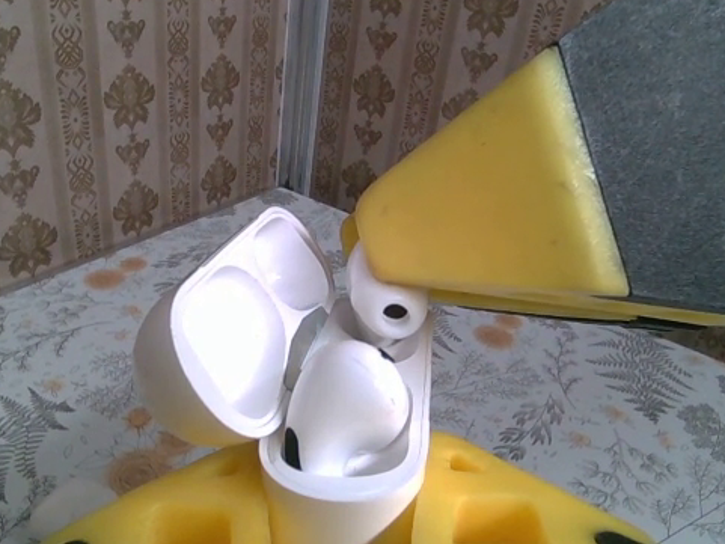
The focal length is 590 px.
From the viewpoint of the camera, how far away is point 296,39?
82.3cm

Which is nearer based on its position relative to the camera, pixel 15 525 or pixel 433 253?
pixel 433 253

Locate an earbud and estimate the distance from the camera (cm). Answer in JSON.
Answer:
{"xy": [380, 297], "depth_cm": 9.7}

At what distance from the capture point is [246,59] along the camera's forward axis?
773 mm

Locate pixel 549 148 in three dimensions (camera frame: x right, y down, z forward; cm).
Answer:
(2.5, -1.7, 7.9)

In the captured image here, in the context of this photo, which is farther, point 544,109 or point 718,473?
point 718,473

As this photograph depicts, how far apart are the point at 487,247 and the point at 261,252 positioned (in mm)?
37

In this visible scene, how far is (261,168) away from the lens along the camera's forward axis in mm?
888

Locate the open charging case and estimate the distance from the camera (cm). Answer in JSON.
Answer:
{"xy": [241, 345], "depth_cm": 7.5}

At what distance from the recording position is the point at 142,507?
6.7cm

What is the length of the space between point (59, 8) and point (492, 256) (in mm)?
604

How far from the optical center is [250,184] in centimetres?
88.1

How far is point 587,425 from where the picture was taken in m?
0.52

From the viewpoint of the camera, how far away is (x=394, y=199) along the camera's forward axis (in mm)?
94

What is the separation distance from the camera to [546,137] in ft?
0.26

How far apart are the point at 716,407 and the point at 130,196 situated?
2.167ft

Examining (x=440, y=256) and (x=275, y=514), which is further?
(x=440, y=256)

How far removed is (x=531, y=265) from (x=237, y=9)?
2.450 feet

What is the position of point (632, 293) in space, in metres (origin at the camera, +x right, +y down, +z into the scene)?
(0.036, 0.003, 0.080)
